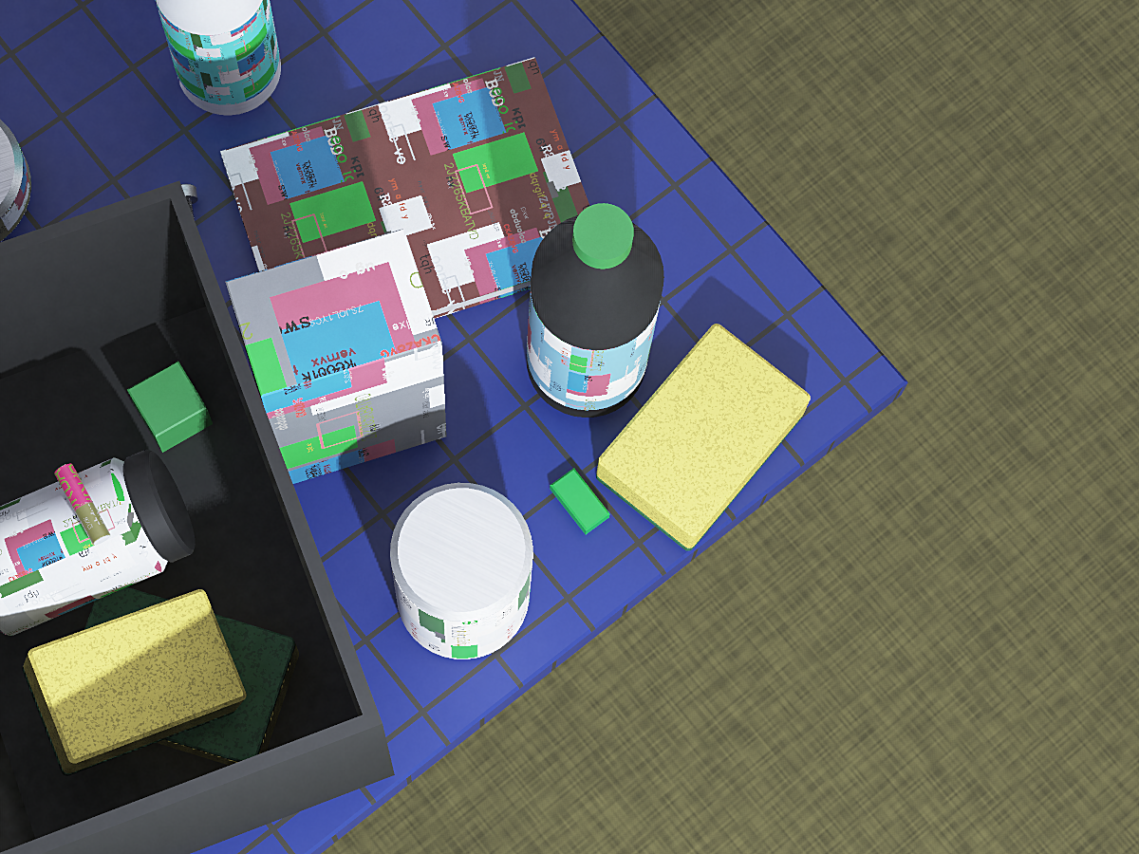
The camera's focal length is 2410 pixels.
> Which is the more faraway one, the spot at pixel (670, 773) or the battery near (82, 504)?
spot at pixel (670, 773)
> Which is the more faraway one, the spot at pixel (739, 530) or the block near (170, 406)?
spot at pixel (739, 530)
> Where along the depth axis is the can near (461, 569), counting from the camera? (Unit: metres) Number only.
1.24
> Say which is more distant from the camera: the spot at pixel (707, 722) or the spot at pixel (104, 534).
spot at pixel (707, 722)
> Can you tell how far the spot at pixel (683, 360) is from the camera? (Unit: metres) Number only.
1.36
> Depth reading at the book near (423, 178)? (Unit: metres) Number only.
1.41
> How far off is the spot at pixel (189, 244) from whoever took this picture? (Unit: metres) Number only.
1.23
